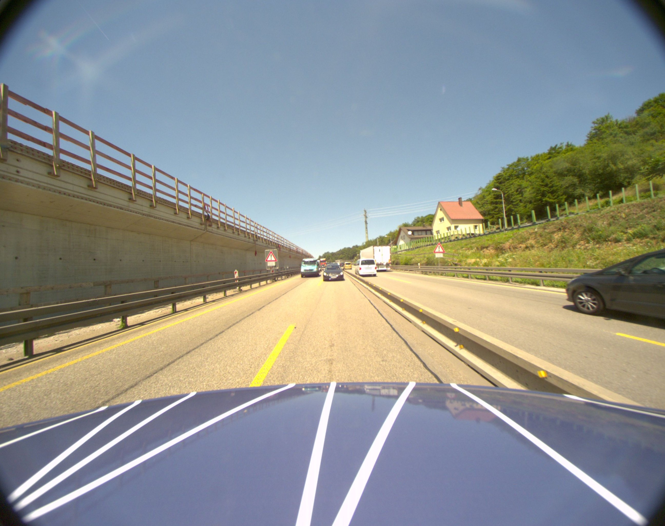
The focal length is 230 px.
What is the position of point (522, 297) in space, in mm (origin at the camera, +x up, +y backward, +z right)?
(-1301, -9506, 7702)

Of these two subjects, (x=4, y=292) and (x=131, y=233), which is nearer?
(x=4, y=292)

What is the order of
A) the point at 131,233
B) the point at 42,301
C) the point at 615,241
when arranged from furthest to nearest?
the point at 615,241
the point at 131,233
the point at 42,301

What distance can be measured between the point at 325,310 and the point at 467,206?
58.8 metres

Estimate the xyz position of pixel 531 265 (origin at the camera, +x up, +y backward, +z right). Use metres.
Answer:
(-0.01, -15.40, 13.06)

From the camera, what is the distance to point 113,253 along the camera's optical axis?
9.92m

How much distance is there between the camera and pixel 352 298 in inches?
428

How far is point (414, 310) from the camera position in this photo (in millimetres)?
5678

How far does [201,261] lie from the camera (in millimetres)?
16483

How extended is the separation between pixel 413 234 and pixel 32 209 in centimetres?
7212

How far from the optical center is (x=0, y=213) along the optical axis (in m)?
6.57

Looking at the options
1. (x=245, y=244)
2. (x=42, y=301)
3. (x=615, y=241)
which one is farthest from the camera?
(x=245, y=244)

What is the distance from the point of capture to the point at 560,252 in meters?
15.0

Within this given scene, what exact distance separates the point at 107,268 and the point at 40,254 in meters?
2.21

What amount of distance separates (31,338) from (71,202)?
18.0 ft

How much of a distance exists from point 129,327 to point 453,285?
614 inches

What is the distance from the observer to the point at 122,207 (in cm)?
936

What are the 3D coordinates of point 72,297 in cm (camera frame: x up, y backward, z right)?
(-114, -831, -931)

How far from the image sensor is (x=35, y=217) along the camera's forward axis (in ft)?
24.0

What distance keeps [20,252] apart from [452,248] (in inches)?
1389

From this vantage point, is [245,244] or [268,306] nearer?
[268,306]

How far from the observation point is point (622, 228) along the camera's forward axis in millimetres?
14795

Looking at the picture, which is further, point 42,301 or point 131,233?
point 131,233
